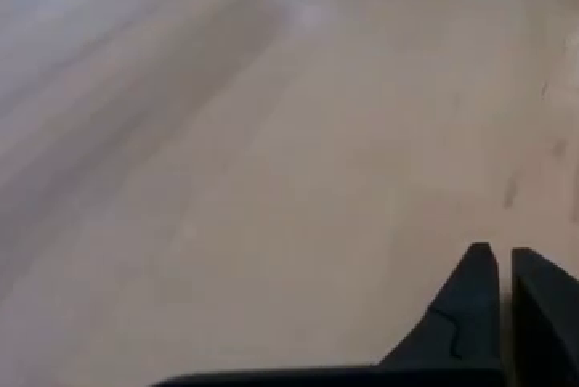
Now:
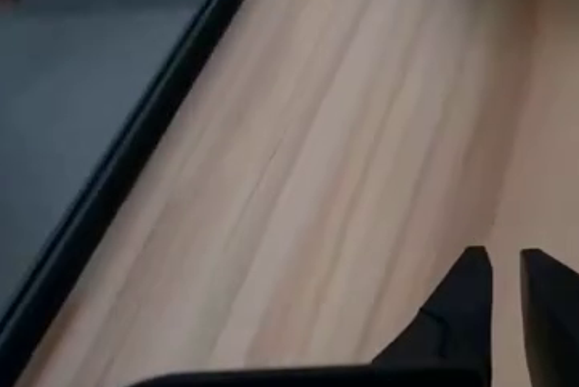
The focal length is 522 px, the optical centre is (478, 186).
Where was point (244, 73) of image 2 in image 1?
out of view
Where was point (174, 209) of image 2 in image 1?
out of view
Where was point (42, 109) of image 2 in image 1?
out of view
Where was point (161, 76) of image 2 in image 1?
out of view
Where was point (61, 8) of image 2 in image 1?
out of view
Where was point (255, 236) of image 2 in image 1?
out of view
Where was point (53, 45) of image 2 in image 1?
out of view
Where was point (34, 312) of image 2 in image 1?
out of view
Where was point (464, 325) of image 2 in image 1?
on the gripper
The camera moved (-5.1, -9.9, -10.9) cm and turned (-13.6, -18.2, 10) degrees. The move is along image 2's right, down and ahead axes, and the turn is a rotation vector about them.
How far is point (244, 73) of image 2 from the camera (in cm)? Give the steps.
Match in image 1: out of view, so can't triangulate
Depth by eye ≈ 40.2 cm
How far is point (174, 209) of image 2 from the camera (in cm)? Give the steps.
Match in image 1: out of view, so can't triangulate
Depth by eye ≈ 35.0 cm
